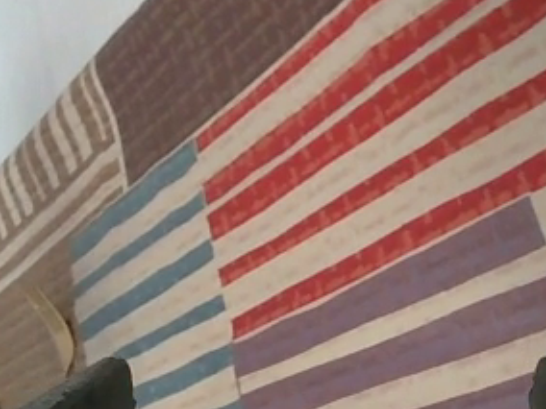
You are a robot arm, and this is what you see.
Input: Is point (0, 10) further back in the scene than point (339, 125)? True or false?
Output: True.
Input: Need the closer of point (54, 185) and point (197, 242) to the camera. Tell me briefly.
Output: Between point (197, 242) and point (54, 185), the nearer to the camera turns out to be point (197, 242).
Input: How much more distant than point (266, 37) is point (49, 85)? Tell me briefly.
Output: The extra depth of point (49, 85) over point (266, 37) is 6.8in.
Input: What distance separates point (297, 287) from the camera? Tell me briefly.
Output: In camera coordinates, point (297, 287) has a depth of 12.4in.
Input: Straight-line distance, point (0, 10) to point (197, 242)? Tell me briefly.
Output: The actual distance between point (0, 10) and point (197, 242) is close to 12.4in.
